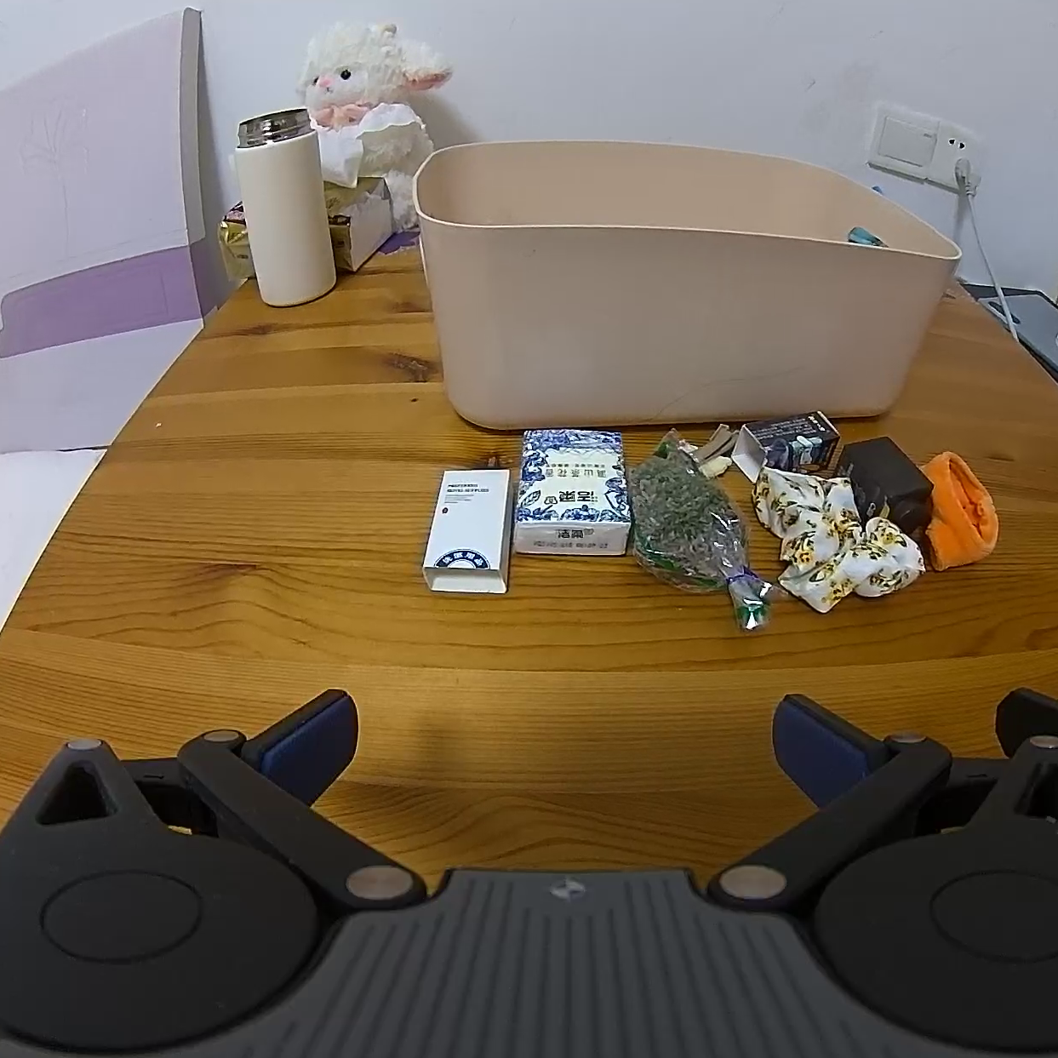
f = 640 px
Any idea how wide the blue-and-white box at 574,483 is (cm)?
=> 4.7
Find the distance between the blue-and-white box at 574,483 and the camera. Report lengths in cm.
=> 27.5
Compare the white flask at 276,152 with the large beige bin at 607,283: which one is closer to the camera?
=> large beige bin
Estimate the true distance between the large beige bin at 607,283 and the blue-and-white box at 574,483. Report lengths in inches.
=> 3.5
